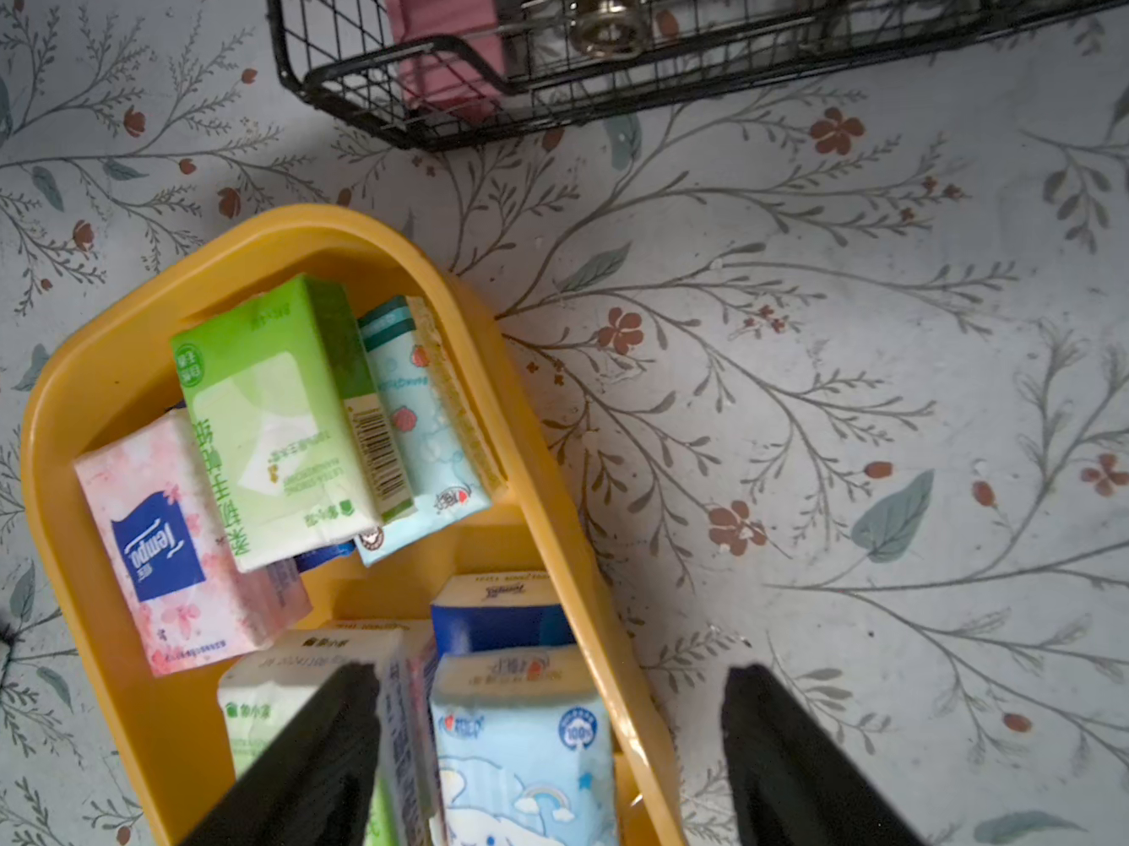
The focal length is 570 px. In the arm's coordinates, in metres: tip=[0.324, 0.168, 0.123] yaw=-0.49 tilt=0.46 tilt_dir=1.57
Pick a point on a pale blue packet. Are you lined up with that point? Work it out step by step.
Pale blue packet: at (443, 476)
Where the gripper would land: (634, 496)
Gap right in the image: about -0.062 m
Gap up in the image: about 0.011 m
Image right, in the arm's axes = (cos(yaw), sin(yaw)) = (cos(-0.49), sin(-0.49)) = (0.882, -0.471)
Image up, in the arm's axes = (-sin(yaw), cos(yaw)) = (0.471, 0.882)
Move = gap right * image right + gap up * image up = -0.062 * (0.882, -0.471) + 0.011 * (0.471, 0.882) = (-0.050, 0.039) m
Target = tip + move = (0.324, 0.168) + (-0.050, 0.039) = (0.274, 0.207) m
Distance to move = sqrt((-0.050)^2 + 0.039^2) = 0.063 m
Lined up (within 0.02 m)? 0.063 >= 0.02, so no
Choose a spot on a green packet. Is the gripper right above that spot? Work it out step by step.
Green packet: at (291, 431)
Where the gripper would land: (634, 496)
Gap right in the image: about -0.096 m
Gap up in the image: about 0.029 m
Image right, in the arm's axes = (cos(yaw), sin(yaw)) = (cos(-0.49), sin(-0.49)) = (0.882, -0.471)
Image up, in the arm's axes = (-sin(yaw), cos(yaw)) = (0.471, 0.882)
Move = gap right * image right + gap up * image up = -0.096 * (0.882, -0.471) + 0.029 * (0.471, 0.882) = (-0.071, 0.071) m
Target = tip + move = (0.324, 0.168) + (-0.071, 0.071) = (0.253, 0.239) m
Distance to move = sqrt((-0.071)^2 + 0.071^2) = 0.100 m
Lined up (within 0.02 m)? 0.100 >= 0.02, so no
